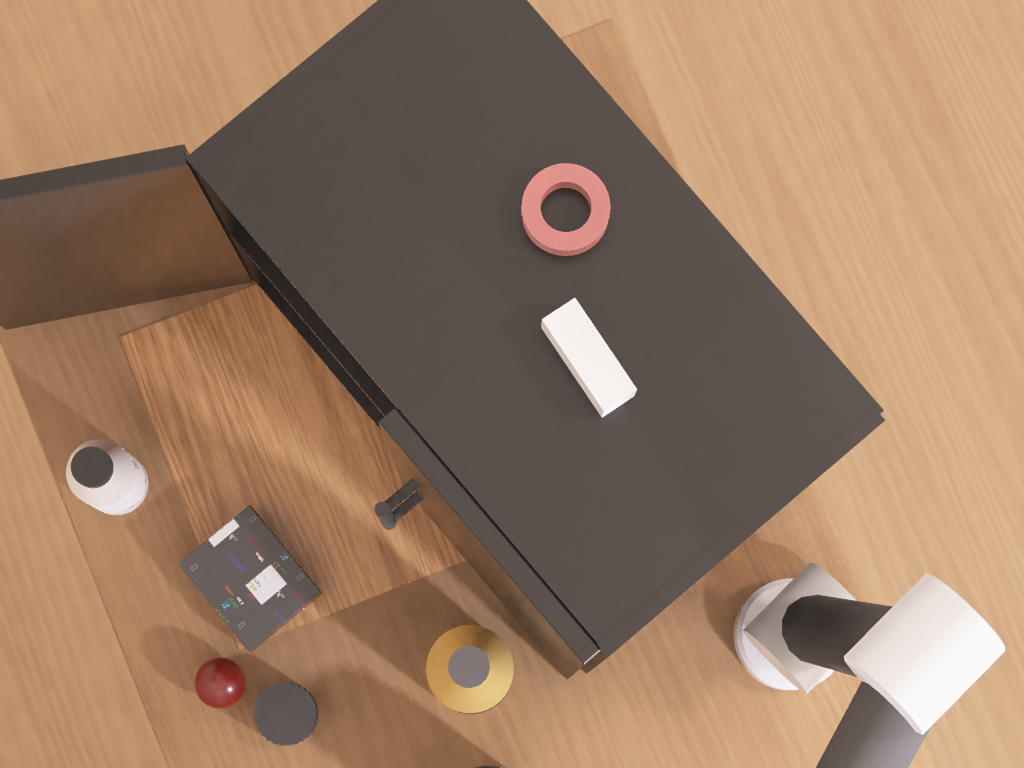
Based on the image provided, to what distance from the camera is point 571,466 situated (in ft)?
5.533

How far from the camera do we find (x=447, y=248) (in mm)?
1704

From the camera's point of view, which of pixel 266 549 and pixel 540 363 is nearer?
pixel 540 363

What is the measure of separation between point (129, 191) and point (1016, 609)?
1.390 meters

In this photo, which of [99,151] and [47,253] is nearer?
[47,253]

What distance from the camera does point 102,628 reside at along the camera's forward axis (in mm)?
2838

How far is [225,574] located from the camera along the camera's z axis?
208.9 centimetres

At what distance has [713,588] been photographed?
212.2cm

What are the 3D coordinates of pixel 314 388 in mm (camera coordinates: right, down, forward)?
(-156, 4, 2140)

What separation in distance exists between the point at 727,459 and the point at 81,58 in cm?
142.5

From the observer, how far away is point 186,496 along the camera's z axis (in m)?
2.128

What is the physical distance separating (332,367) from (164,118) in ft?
2.805

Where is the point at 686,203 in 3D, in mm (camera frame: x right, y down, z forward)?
(110, -114, 1708)

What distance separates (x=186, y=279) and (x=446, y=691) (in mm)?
383

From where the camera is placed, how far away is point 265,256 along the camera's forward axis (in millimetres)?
1924

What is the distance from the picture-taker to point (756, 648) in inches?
78.66

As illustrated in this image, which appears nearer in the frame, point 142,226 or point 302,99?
point 302,99
